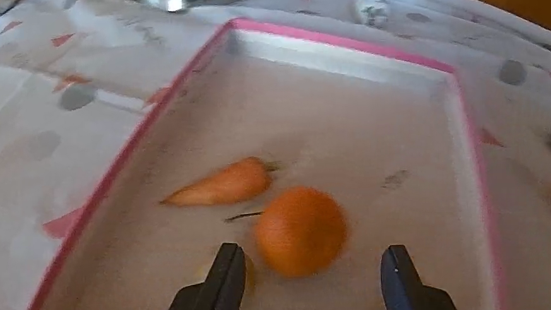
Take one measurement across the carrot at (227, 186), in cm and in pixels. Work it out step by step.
Real span ≈ 4.8 cm
Endpoints: (183, 205), (269, 169)
Span in pixels = √((269 − 183)² + (205 − 169)²) = 93 px
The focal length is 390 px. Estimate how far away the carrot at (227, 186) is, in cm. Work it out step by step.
Distance from the camera = focal length × real span / span in pixels = 390 × 4.8 / 93 = 20.1 cm
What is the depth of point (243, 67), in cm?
29.5
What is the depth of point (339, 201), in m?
0.212
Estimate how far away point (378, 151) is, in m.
0.246
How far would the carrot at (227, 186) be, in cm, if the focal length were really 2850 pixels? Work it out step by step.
Distance from the camera = focal length × real span / span in pixels = 2850 × 4.8 / 93 = 147.1 cm
